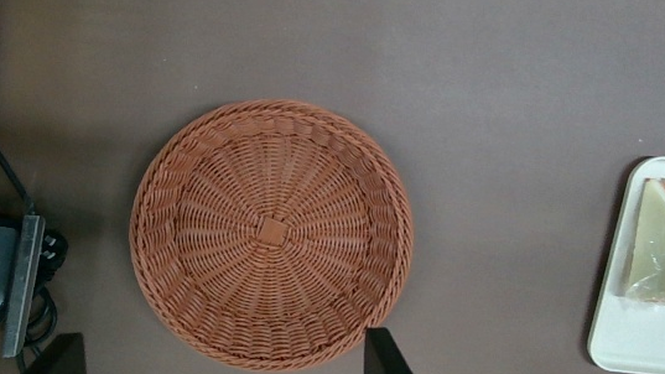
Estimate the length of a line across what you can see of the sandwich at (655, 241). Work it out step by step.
Physical size ≈ 15.2 cm
Edges: (655, 178), (655, 302)
Apparent size = 302 − 178 = 124 px
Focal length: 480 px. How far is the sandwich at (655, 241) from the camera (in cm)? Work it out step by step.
Distance from the camera = focal length × physical size ÷ apparent size = 480 × 15.2 ÷ 124 = 58.8 cm
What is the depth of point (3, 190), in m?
0.546
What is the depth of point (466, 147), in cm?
54.9
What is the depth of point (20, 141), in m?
0.539
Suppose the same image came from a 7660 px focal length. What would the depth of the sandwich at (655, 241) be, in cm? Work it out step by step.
Distance from the camera = focal length × physical size ÷ apparent size = 7660 × 15.2 ÷ 124 = 939.0 cm
